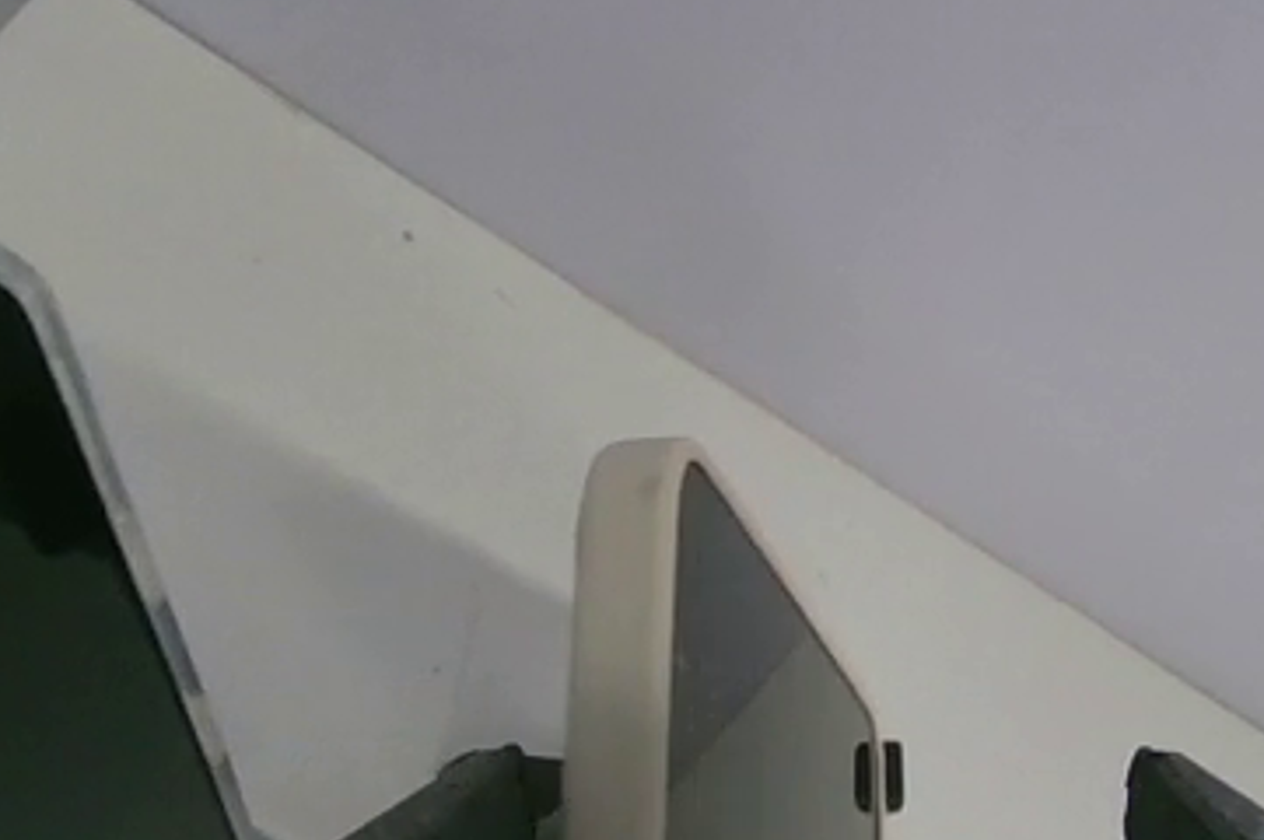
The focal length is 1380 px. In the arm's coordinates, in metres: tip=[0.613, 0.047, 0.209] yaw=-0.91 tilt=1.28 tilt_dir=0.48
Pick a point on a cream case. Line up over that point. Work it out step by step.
Cream case: at (730, 817)
Going straight down, the gripper lands at: (722, 822)
Gap right in the picture ≈ 0.003 m
Gap up in the picture ≈ 0.001 m
Picture right, in the arm's axes = (cos(yaw), sin(yaw)) = (cos(-0.91), sin(-0.91)) = (0.614, -0.790)
Picture up, in the arm's axes = (-sin(yaw), cos(yaw)) = (0.790, 0.614)
Move = gap right × picture right + gap up × picture up = 0.003 × (0.614, -0.790) + 0.001 × (0.790, 0.614) = (0.003, -0.002) m
Goal = tip + move = (0.613, 0.047) + (0.003, -0.002) = (0.616, 0.045) m
Distance to move = √(0.003² + (-0.002)²) = 0.004 m
Lined up before moving (within 0.02 m)? 0.004 < 0.02, so yes
